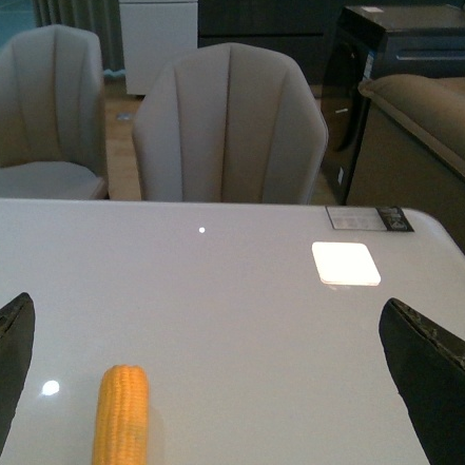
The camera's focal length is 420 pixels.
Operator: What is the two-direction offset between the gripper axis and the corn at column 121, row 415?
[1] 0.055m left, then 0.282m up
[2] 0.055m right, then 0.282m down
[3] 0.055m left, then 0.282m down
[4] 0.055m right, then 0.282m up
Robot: [3]
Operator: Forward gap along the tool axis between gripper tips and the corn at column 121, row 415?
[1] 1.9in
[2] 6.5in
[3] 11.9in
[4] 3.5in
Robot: [2]
